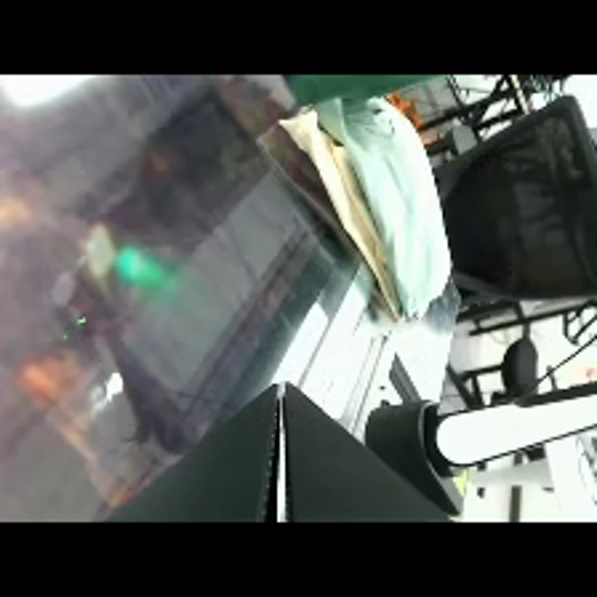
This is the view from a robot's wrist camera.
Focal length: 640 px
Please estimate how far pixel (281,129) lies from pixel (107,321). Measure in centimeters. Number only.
40.4
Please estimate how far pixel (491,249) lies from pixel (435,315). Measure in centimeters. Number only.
68.3
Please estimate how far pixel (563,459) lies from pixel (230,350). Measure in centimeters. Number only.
126.9
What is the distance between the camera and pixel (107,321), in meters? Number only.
0.495
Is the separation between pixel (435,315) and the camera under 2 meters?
yes
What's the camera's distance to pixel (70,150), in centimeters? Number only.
50.2
